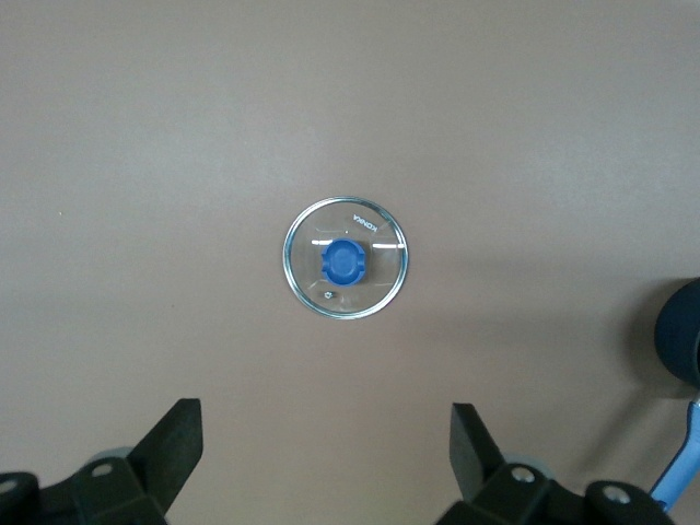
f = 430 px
Q1. Measure the straight-line distance from the lid at (345, 258) to the point at (26, 147). Answer in millimetres.
A1. The straight-line distance between the lid at (345, 258) and the point at (26, 147) is 475 mm.

Q2. Depth reading at the lid at (345, 258)? Answer in millimetres.
A2. From the lens, the lid at (345, 258) is about 536 mm away.

Q3. Estimate how far from the lens the point at (365, 81) is. Answer in millimetres.
A3. Looking through the camera, the point at (365, 81) is about 561 mm away.

Q4. Along the viewing direction, how far away is the point at (26, 147)? Answer in millimetres.
A4. The depth of the point at (26, 147) is 587 mm.

Q5. Let me know the depth of the point at (467, 163). Answer in millimetres.
A5. The camera sees the point at (467, 163) at a depth of 570 mm.

Q6. distance from camera to the point at (162, 489)? Answer in millimetres.
A6. Looking through the camera, the point at (162, 489) is about 123 mm away.

